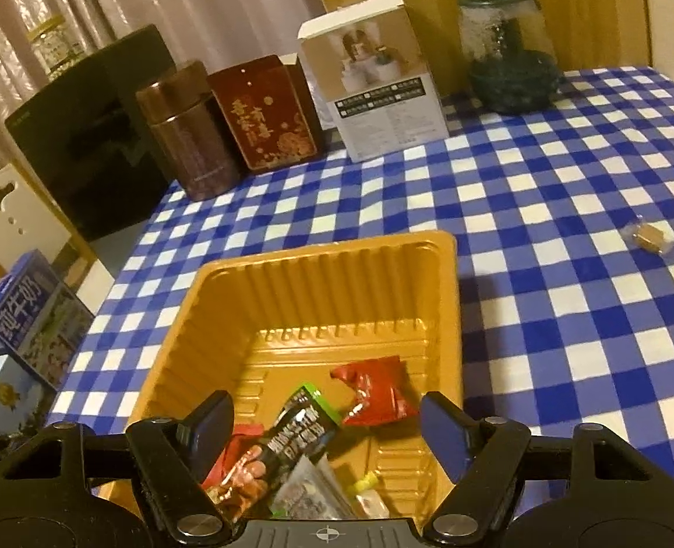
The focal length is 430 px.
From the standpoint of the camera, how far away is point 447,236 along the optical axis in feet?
0.986

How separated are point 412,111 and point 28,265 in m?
0.806

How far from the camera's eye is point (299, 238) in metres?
0.467

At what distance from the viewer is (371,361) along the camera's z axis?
0.283 metres

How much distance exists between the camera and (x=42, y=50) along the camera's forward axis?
2.241 feet

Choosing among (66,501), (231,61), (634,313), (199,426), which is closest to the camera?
(66,501)

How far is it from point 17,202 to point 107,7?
755 mm

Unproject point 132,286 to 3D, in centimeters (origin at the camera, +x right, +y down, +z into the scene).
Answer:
(-25.8, 1.4, 50.9)

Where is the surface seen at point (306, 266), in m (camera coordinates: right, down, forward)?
(-0.023, -0.006, 0.336)

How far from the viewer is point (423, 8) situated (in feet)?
1.720

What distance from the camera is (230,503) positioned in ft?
0.770

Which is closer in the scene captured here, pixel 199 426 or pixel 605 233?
pixel 199 426

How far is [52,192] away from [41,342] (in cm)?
34.5

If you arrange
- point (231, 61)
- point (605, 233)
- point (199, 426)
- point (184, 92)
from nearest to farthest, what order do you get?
point (199, 426)
point (605, 233)
point (184, 92)
point (231, 61)

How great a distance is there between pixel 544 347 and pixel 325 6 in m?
0.523

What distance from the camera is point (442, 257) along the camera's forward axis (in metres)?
0.287

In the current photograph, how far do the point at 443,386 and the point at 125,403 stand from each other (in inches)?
11.82

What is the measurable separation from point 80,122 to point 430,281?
2.537ft

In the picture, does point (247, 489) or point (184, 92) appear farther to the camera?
point (184, 92)

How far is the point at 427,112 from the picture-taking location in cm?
49.9

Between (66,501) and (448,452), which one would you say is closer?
(66,501)

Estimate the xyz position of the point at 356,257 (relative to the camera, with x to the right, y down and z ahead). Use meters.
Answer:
(0.014, -0.012, 0.323)

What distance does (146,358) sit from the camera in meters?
0.401
